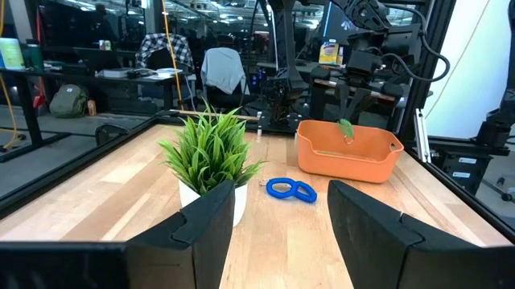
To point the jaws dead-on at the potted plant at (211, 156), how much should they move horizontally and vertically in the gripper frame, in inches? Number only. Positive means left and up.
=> 2.6, -2.3
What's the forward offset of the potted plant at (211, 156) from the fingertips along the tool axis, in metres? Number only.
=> 0.183
